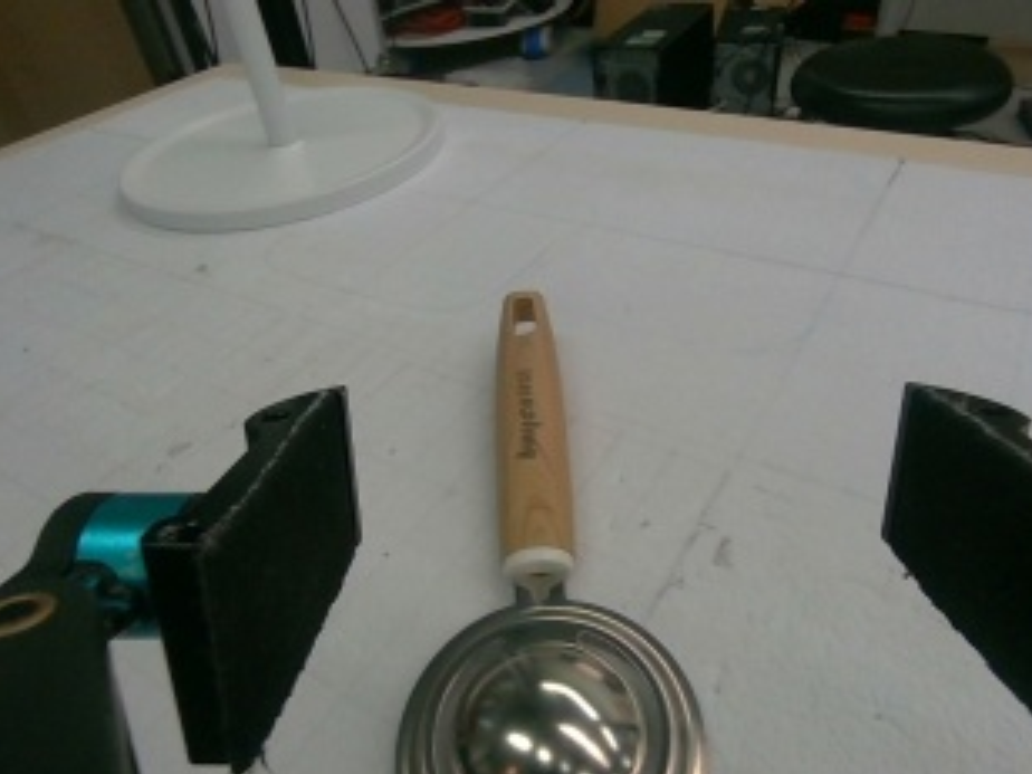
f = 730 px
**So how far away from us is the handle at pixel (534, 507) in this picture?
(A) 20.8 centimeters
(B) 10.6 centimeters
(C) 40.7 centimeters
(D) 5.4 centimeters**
A

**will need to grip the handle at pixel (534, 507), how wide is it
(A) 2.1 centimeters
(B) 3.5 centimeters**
A

